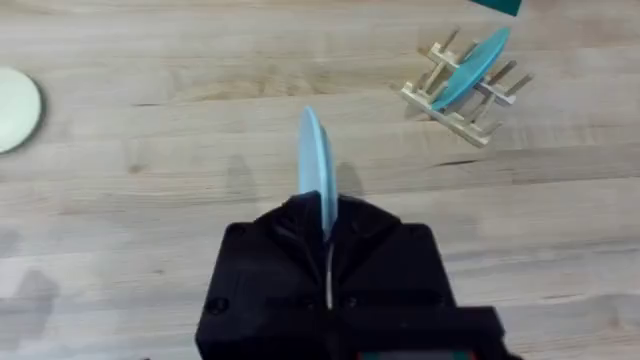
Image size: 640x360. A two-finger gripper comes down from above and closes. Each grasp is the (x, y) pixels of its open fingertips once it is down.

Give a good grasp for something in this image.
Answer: [[471, 37], [517, 54]]

